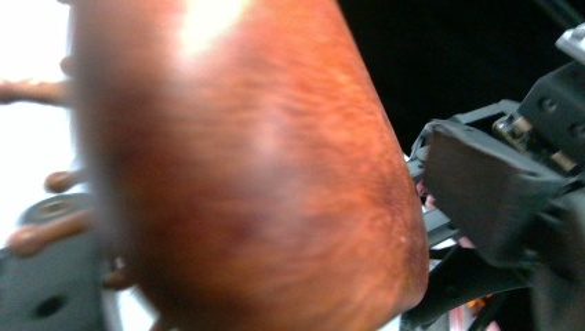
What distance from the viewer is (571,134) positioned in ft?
0.505

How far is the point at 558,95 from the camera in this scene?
156 millimetres

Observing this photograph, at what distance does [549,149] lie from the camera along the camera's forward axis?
165 millimetres

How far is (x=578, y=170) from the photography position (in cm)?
15.6

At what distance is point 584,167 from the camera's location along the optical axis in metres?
0.154

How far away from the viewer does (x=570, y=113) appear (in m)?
0.152
